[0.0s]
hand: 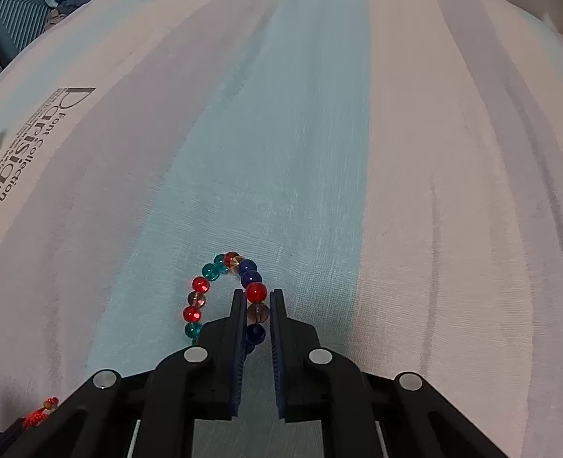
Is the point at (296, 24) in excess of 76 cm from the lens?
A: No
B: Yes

A

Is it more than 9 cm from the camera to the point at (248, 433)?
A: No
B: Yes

B

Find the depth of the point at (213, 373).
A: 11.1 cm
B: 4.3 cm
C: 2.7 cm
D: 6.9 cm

D

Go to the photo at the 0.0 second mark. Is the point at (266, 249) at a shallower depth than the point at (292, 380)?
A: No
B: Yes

A

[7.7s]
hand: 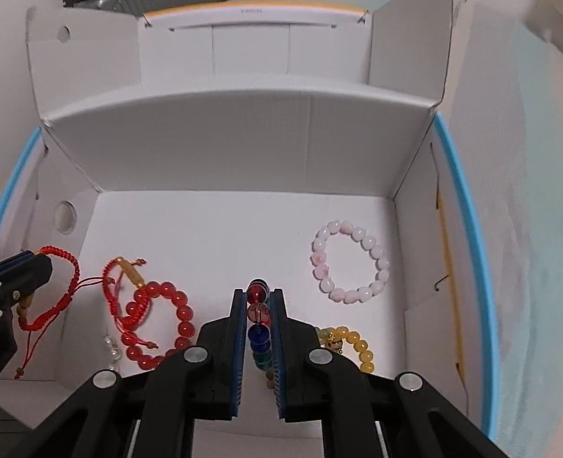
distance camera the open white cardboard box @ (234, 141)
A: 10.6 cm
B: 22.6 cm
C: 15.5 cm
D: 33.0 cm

B

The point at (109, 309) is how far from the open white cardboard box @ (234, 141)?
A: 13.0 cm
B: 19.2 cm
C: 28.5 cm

B

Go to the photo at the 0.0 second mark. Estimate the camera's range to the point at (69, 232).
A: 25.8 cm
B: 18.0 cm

B

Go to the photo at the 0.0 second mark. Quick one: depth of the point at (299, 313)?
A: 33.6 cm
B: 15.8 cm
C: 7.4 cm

B

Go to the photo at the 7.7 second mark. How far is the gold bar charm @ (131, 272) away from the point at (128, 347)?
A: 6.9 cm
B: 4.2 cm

A

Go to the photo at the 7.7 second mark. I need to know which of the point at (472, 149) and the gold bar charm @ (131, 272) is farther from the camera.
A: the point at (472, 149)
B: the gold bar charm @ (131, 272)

A

